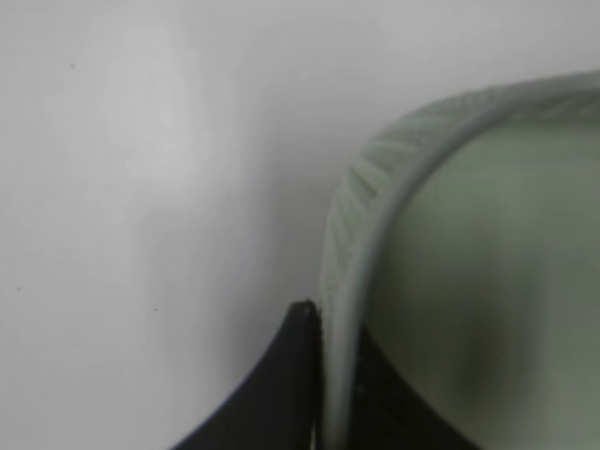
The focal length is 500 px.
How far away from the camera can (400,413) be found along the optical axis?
0.075 meters

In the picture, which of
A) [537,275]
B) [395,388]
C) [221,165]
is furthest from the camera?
[221,165]

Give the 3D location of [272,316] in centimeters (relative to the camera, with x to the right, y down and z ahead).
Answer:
(-1.4, 4.7, 25.9)

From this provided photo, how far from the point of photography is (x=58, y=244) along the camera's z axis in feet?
0.763

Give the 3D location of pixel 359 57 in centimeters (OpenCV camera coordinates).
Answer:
(2.9, -8.0, 23.9)

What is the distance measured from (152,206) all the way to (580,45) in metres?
0.231

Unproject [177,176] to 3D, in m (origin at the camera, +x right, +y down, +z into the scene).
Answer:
(-0.057, -0.023, 0.236)

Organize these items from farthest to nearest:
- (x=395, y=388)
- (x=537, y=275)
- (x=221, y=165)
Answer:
(x=221, y=165) > (x=537, y=275) > (x=395, y=388)

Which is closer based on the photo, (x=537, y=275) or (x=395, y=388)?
(x=395, y=388)

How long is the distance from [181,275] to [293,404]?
0.578ft

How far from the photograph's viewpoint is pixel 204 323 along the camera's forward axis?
0.830 ft

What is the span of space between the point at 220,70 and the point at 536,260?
0.160 m

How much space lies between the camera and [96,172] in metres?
0.229

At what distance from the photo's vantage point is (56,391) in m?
0.247

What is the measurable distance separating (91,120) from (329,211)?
11.7cm

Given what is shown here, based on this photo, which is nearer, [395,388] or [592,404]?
[395,388]

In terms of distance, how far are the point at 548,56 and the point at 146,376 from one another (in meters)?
0.259

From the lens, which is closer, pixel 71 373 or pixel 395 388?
pixel 395 388

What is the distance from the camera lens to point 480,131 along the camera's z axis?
0.204 meters

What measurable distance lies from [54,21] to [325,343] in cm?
18.7

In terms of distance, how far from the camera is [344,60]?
0.781 feet

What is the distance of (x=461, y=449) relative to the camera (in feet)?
0.217

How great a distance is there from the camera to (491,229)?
0.670ft
